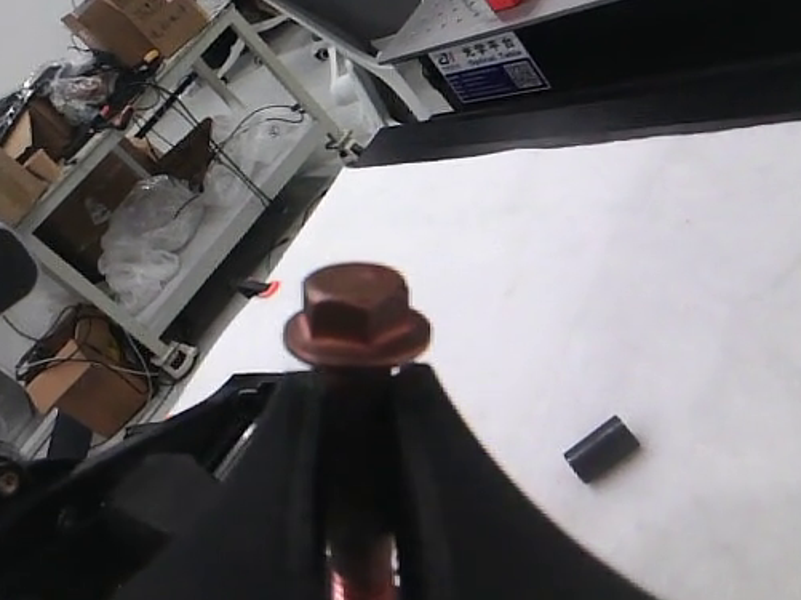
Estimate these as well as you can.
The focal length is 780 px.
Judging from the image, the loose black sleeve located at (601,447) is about 3.5 cm long.
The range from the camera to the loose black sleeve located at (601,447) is 39.3 cm.
